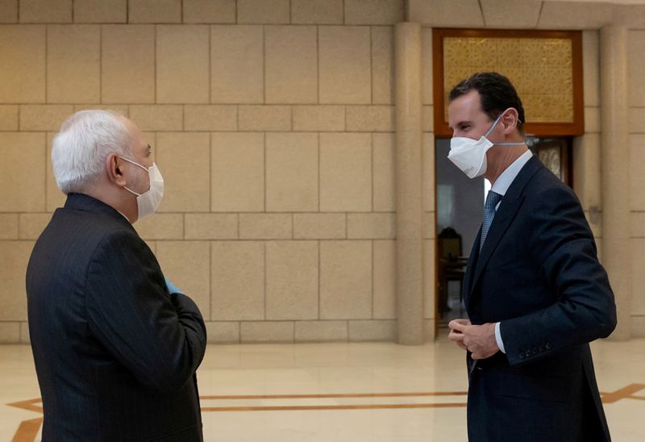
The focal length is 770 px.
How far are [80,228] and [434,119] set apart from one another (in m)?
7.87

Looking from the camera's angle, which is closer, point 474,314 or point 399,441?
point 474,314

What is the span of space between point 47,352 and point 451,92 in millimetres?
1375

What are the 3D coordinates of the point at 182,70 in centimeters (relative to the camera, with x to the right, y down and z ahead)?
(-169, -181, 925)

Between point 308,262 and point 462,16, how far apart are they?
3504 mm

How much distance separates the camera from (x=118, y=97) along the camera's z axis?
9203mm

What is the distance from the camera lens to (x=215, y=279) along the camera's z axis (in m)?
9.20

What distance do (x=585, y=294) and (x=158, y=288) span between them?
3.47 ft

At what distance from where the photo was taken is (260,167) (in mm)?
9281

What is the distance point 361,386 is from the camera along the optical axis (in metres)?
6.77

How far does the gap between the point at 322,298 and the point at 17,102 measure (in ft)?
14.3

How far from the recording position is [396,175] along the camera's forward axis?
30.5 ft

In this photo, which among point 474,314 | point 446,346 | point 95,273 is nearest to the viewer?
point 95,273

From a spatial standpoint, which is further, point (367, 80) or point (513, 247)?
point (367, 80)

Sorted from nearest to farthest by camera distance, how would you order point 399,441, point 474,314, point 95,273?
point 95,273
point 474,314
point 399,441

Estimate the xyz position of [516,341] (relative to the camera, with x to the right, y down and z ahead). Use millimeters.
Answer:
(505, 314, 2000)

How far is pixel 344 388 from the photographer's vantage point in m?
6.71

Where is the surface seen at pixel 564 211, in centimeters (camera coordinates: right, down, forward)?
(64, -2, 203)

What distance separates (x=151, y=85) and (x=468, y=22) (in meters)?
3.89

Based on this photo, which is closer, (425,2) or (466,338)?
(466,338)

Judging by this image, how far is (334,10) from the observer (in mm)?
9367

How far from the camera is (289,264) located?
30.4 feet

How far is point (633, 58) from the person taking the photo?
957cm
